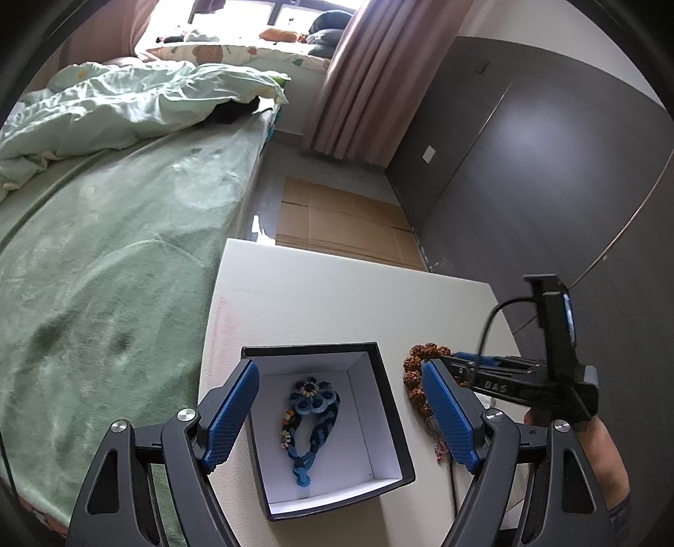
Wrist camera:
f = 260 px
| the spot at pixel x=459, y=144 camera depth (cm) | 94.9 |
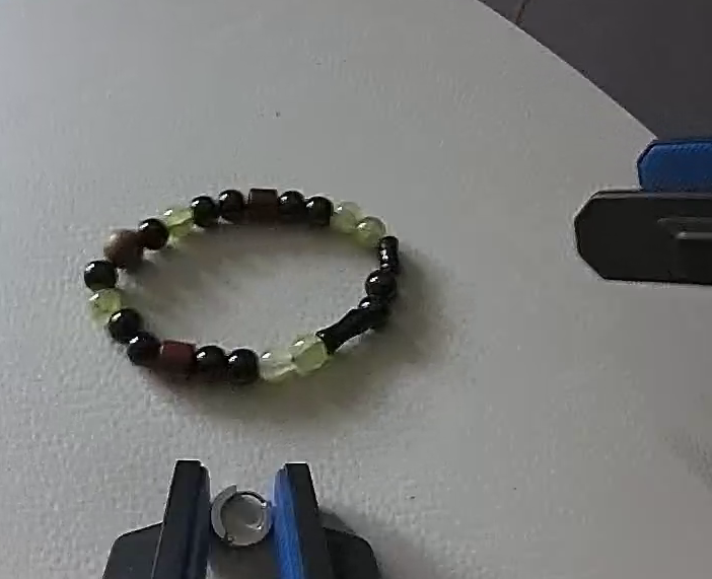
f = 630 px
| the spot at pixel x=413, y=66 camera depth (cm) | 19.0 |
